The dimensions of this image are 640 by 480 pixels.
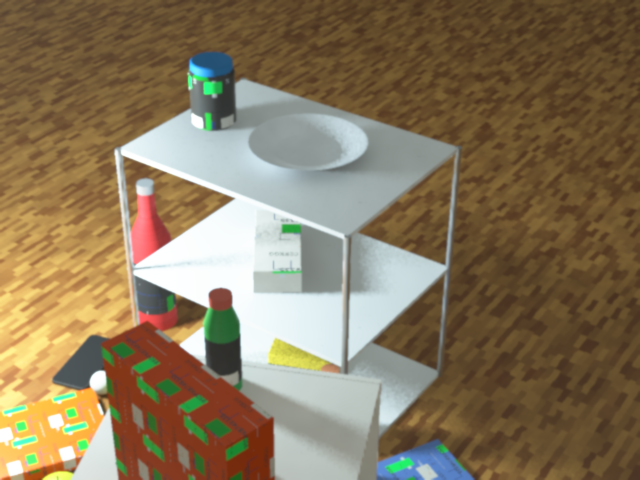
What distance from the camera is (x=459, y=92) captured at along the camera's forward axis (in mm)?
2980

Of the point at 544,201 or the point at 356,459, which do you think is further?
the point at 544,201

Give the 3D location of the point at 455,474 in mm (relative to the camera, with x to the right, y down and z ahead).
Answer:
(215, 371, 1784)

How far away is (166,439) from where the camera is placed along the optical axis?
1.050 m

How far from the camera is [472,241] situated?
237.7 centimetres

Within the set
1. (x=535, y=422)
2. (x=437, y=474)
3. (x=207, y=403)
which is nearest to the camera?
(x=207, y=403)

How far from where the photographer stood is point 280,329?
1738 millimetres

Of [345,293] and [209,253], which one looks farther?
[209,253]

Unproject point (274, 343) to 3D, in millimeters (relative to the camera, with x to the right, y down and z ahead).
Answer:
(-82, 186, 2026)

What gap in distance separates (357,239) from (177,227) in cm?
59.3

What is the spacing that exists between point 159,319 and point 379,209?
65.2cm

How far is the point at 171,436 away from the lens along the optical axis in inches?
40.90

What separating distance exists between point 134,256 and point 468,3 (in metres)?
1.851

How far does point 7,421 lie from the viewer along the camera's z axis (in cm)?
186.7

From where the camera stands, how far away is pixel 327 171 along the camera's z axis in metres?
1.693

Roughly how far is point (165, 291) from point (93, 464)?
2.527 feet

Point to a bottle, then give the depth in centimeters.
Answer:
(223, 337), 136.8 centimeters

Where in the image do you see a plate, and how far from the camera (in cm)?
(308, 141), 176.4 cm

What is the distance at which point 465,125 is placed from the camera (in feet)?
9.256
